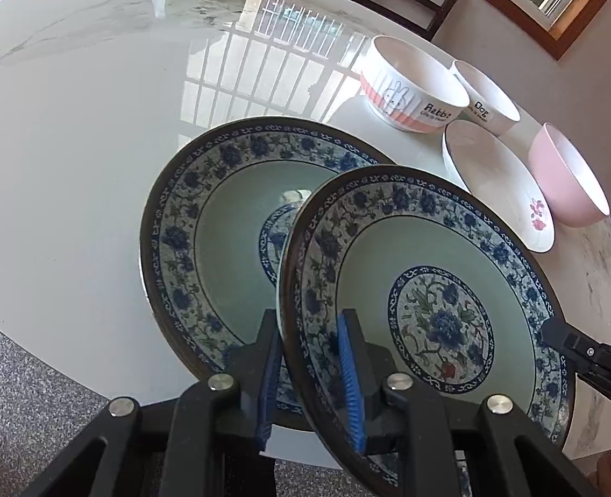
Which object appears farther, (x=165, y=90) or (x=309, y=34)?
(x=309, y=34)

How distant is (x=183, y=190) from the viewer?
0.566 ft

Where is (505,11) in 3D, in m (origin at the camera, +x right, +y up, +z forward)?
(0.744, 0.863, 0.811)

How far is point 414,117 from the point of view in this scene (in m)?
0.27

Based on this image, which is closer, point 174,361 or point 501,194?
point 174,361

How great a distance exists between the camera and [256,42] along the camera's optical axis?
0.31m

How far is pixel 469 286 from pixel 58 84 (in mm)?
347

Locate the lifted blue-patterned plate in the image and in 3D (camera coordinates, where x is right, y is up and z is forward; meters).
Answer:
(428, 305), at (0.066, -0.031, 0.169)

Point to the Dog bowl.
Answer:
(487, 98)

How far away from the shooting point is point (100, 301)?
0.476 feet

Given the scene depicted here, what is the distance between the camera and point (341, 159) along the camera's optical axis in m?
0.24

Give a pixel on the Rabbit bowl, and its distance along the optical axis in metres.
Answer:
(409, 92), 0.254 metres

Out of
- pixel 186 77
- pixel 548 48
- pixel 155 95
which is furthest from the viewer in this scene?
pixel 548 48

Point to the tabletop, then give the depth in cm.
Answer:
(46, 117), 17.6 cm

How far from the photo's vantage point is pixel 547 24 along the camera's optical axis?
84.2 cm

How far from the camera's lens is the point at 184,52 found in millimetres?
262

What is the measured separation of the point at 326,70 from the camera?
0.33 meters

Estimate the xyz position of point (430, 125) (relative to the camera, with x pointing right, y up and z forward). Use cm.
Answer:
(11.9, 11.6, 28.3)

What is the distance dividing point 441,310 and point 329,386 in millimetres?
88

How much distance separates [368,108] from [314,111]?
71 millimetres

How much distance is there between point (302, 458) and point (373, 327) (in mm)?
78
